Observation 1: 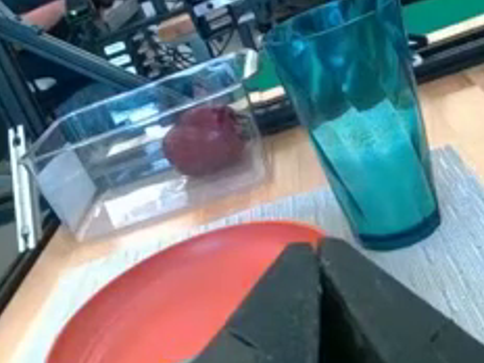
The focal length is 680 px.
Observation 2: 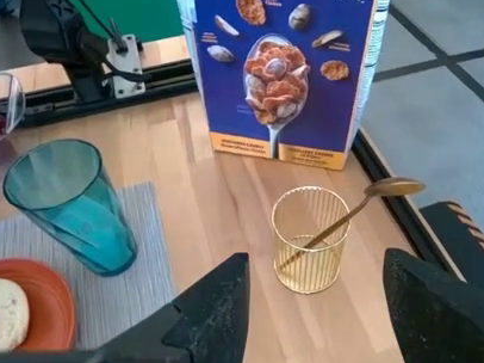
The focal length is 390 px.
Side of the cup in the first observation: right.
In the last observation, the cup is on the left.
